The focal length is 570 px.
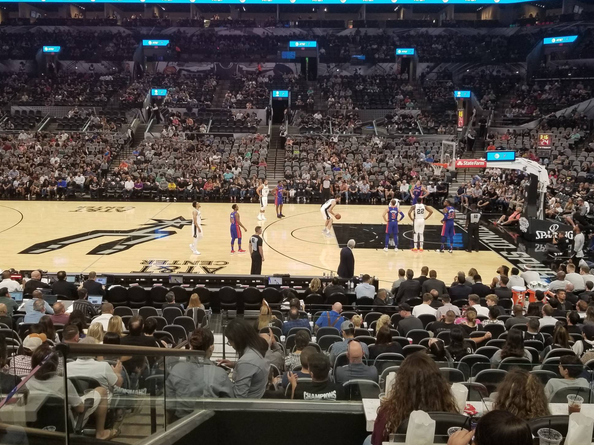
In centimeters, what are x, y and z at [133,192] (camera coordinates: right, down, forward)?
(-758, -137, 2609)

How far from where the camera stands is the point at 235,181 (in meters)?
26.6

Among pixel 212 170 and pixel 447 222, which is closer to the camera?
pixel 447 222

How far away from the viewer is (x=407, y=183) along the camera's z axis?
2599 centimetres

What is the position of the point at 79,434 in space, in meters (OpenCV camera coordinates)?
(-1.17, 1.14, 3.08)

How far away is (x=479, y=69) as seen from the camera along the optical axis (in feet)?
125

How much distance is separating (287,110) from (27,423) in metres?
32.0

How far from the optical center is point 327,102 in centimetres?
3589

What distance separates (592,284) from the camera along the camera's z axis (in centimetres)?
1130

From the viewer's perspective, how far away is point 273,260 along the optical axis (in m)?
15.5

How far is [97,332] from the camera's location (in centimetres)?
621

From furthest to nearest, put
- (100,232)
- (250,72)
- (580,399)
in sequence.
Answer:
(250,72) > (100,232) > (580,399)

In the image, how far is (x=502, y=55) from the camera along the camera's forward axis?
38.0 m

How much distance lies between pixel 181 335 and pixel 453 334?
3605 millimetres

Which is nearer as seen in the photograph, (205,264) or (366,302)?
(366,302)

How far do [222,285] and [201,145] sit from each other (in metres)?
19.1

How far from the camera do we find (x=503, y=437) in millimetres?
2207

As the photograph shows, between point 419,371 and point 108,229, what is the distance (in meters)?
17.4

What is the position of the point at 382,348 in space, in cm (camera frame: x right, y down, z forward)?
(97, 144, 652)

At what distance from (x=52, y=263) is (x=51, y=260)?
0.37 metres

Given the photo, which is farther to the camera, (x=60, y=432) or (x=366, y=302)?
(x=366, y=302)

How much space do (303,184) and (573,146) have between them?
14.1m

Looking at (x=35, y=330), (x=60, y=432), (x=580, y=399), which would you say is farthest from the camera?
(x=35, y=330)
